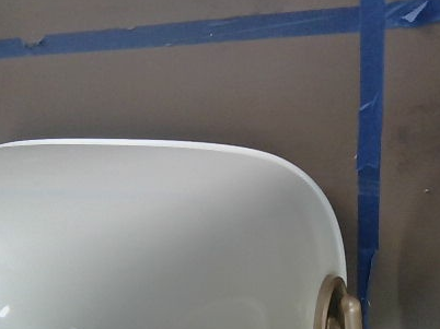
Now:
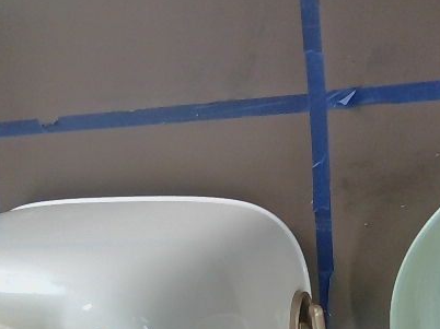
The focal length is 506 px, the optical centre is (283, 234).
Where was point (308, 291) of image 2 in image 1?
[342, 276]
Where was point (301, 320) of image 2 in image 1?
[330, 315]
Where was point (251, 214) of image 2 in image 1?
[272, 169]
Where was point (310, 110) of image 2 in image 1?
[361, 30]
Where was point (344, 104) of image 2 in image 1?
[409, 21]
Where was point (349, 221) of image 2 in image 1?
[404, 185]
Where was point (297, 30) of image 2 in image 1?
out of view
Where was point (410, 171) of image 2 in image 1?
out of view
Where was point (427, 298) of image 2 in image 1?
out of view
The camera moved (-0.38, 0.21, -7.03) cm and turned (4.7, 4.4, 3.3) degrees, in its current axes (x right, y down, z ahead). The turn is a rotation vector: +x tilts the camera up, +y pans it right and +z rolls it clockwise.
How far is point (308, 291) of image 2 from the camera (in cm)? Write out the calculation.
Match in image 1: (342, 276)
Lens distortion: small
Corrected for the turn = (342, 276) rotated by (-4.7, -4.4, -3.3) degrees = (307, 315)
Shift in y = 315 − 291 = 24 px
Pixels from centre = 315 − 234 = 81 px
Depth = (focal length × move down − pixels from centre × move ahead) / shift = (506 × 0.21 − 81 × (-7.03)) / 24 = (106.26 − (-569.43)) / 24 = 675.69 / 24 = 28.2 cm
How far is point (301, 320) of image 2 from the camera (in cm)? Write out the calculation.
Match in image 1: (330, 315)
Lens distortion: small
Corrected for the turn = (330, 315) rotated by (-4.7, -4.4, -3.3) degrees = (297, 356)
Shift in y = 356 − 320 = 36 px
Pixels from centre = 356 − 234 = 122 px
Depth = (focal length × move down − pixels from centre × move ahead) / shift = (506 × 0.21 − 122 × (-7.03)) / 36 = (106.26 − (-857.66)) / 36 = 963.92 / 36 = 26.8 cm
